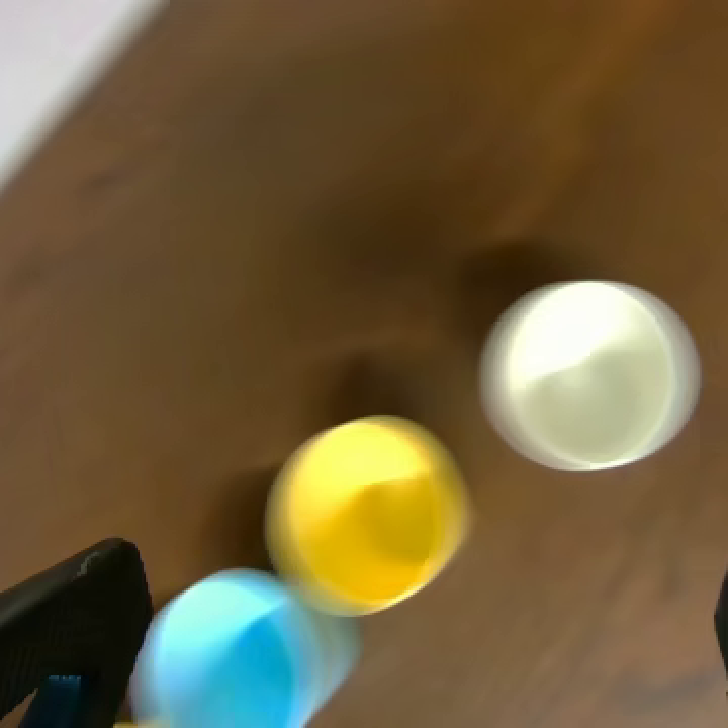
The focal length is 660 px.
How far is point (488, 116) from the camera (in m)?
0.39
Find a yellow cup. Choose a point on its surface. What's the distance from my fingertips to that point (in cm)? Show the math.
Where the fingertips would meet: pixel (421, 602), depth ≈ 9.5 cm
Yellow cup: pixel (369, 512), depth ≈ 29.6 cm
Forward = object depth − fingertip depth = 29.6 − 9.5 = 20.1 cm
Right of the fingertips ≈ -2.4 cm
Down from the fingertips ≈ 3.3 cm
Total distance = √(forward² + right² + down²) = √(20.1² + (-2.4)² + 3.3²) = 20.5 cm
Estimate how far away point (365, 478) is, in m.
0.29
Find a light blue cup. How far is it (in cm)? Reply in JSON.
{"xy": [247, 658], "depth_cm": 28.6}
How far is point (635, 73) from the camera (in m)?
0.37
